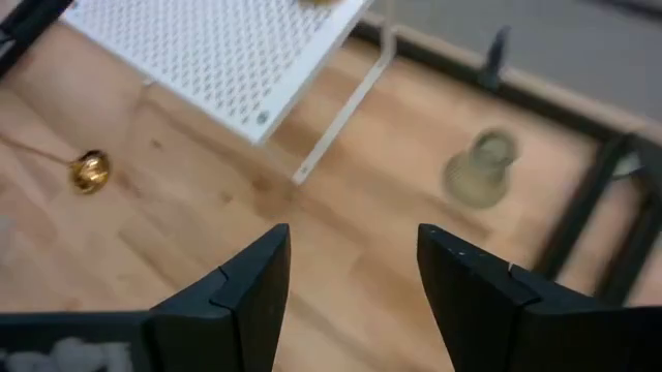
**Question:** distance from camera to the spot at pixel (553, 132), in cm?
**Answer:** 36.9 centimeters

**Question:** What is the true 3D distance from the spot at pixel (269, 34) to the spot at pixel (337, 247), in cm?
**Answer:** 23.4 centimeters

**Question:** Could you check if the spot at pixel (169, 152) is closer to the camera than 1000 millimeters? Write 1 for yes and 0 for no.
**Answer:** 1

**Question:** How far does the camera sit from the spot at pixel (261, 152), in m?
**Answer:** 0.437 meters

